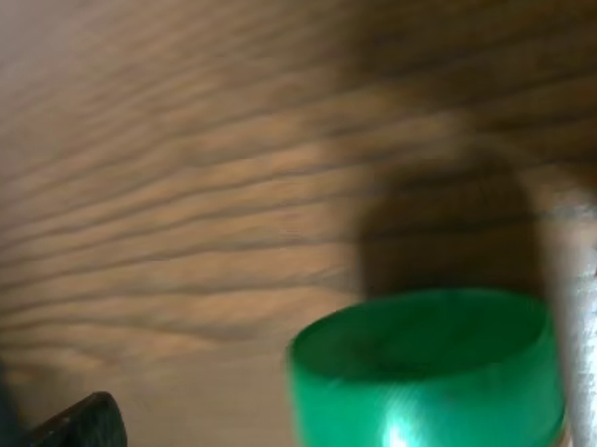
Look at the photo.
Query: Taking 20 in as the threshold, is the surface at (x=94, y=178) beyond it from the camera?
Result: No.
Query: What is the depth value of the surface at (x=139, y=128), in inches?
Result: ~8.3 in.
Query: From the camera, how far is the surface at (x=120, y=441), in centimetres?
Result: ~9.6 cm.
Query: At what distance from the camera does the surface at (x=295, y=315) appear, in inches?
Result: ~7.4 in.
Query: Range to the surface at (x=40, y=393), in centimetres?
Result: ~28.5 cm.
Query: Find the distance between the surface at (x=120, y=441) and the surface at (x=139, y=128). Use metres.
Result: ~0.141 m.
